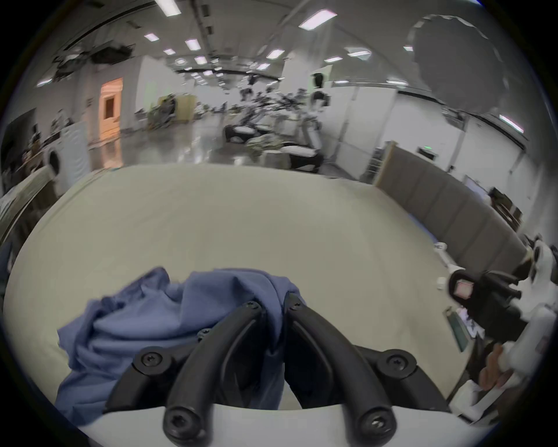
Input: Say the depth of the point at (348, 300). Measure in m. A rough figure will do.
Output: 0.30
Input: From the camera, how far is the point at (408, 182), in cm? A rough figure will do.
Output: 79
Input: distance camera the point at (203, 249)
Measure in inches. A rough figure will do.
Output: 13
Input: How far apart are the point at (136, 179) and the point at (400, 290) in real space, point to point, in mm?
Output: 980
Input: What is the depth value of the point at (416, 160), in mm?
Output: 720
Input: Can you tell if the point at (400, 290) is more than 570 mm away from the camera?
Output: No
